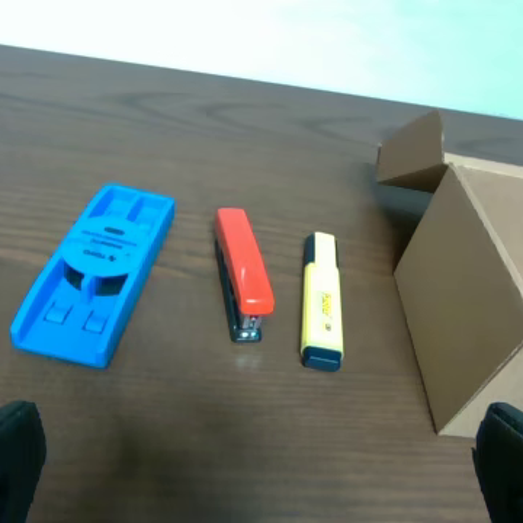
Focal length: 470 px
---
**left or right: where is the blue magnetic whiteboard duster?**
Left

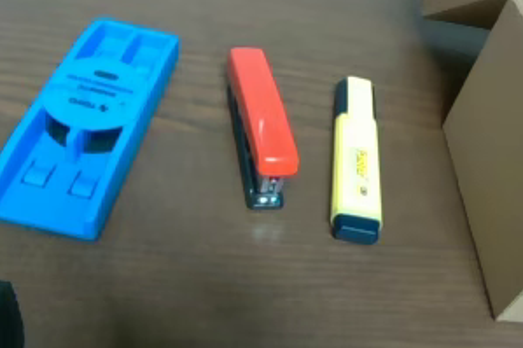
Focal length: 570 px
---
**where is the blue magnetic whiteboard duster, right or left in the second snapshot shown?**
Left

